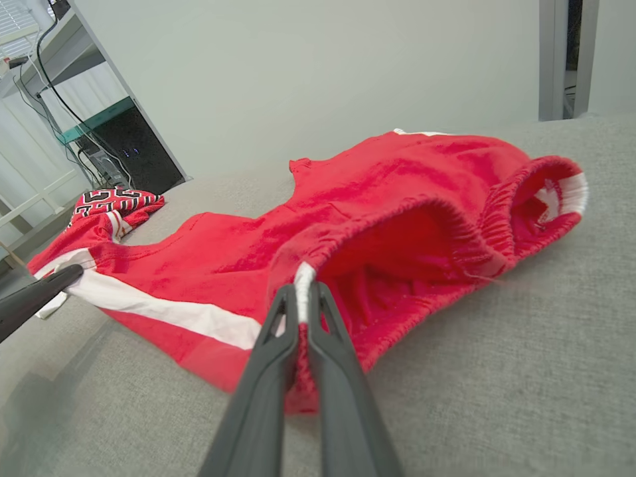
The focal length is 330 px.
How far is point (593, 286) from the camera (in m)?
0.151
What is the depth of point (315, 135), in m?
0.728
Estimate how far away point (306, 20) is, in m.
0.576
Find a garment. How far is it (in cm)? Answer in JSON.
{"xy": [414, 215], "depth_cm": 13.4}
